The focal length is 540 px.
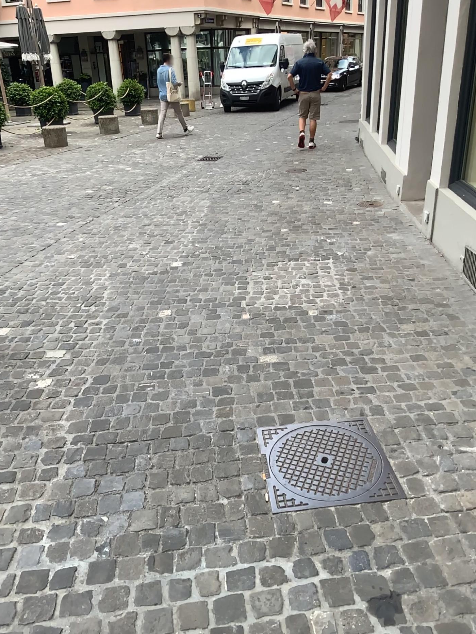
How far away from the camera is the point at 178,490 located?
221cm

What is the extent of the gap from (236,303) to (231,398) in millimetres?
1175

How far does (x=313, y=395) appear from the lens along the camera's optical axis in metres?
2.77

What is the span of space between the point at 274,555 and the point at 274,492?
0.30m

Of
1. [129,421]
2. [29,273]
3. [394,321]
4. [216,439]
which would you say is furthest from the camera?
[29,273]

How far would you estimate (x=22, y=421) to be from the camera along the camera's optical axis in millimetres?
2704

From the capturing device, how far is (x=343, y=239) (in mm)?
4890

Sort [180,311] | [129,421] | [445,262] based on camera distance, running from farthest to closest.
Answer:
[445,262] > [180,311] > [129,421]

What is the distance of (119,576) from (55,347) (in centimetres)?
188

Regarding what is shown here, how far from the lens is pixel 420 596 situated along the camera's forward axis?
5.62 feet

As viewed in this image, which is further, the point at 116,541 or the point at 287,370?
the point at 287,370

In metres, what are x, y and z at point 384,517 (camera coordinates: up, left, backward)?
(-0.74, -0.54, -2.01)

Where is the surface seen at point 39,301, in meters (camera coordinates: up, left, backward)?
(0.12, 1.50, -4.11)

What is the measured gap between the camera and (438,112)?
4.43 metres

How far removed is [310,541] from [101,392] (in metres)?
1.44

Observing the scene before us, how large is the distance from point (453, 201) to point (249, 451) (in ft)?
9.51

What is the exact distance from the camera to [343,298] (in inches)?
150

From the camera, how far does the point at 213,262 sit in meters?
4.62

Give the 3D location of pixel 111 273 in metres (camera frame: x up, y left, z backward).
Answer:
(0.37, 1.07, -4.58)

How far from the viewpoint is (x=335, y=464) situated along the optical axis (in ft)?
7.48

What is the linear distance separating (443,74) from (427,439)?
10.5 ft

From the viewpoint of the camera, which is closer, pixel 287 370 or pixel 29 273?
pixel 287 370

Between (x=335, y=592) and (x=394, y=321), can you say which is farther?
(x=394, y=321)
